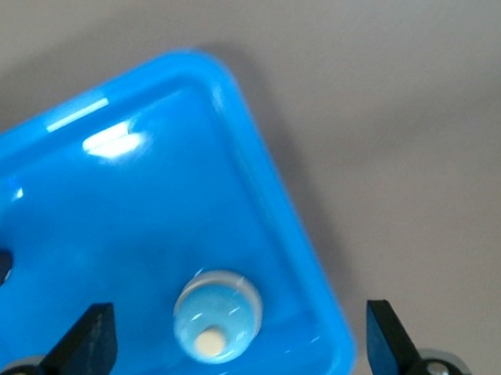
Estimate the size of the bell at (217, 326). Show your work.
Actual span ≈ 6.3 cm
Edge pixels: (217, 270), (217, 363)
Apparent span = 363 − 270 = 93 px
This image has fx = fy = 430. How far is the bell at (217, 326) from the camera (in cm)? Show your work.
Distance from the camera = focal length × actual span ÷ apparent span = 430 × 6.3 ÷ 93 = 29.1 cm
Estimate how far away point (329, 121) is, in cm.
29.9
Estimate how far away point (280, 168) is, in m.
0.308
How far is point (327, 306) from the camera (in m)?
0.291
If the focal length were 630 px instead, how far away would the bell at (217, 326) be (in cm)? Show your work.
Distance from the camera = focal length × actual span ÷ apparent span = 630 × 6.3 ÷ 93 = 42.7 cm
